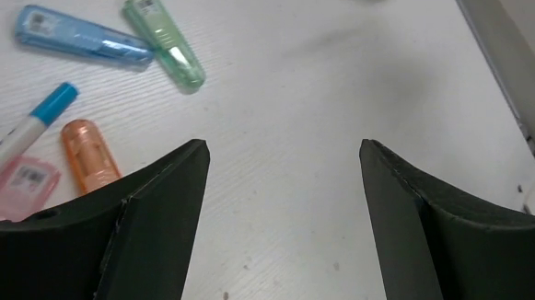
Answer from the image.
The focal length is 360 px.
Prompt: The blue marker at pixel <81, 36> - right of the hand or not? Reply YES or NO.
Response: NO

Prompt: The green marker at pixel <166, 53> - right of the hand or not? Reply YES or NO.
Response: NO

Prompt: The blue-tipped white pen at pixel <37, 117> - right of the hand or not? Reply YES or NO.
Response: NO

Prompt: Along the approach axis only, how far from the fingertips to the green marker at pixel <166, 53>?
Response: approximately 12.7 centimetres

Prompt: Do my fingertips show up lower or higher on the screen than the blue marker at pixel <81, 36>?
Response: lower

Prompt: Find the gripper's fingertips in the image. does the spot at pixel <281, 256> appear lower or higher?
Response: lower

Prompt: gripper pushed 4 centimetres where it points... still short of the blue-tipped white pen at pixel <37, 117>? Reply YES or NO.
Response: YES

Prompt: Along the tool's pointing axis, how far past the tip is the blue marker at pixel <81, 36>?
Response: approximately 10.9 centimetres

